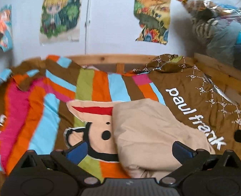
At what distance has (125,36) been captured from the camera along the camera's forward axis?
2.561 feet

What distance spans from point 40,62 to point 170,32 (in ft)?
2.769

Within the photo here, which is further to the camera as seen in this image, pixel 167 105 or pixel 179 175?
pixel 167 105

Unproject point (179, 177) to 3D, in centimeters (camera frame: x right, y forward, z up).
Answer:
(3.0, 5.5, -4.1)

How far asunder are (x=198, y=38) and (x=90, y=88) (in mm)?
750

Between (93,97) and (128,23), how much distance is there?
1.722ft

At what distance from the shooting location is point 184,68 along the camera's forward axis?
714mm

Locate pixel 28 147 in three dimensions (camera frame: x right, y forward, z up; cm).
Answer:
(-22.7, 24.7, -11.1)

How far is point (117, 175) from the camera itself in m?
0.280

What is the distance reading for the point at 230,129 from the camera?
1.240 feet

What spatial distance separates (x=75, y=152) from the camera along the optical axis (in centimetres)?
10.4

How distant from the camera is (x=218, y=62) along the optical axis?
649 mm

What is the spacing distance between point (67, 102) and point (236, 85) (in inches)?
32.86

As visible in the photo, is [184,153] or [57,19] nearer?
[184,153]

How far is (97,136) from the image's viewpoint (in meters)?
0.398

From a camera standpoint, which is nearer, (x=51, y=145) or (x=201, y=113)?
(x=51, y=145)

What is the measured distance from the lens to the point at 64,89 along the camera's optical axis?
520 mm
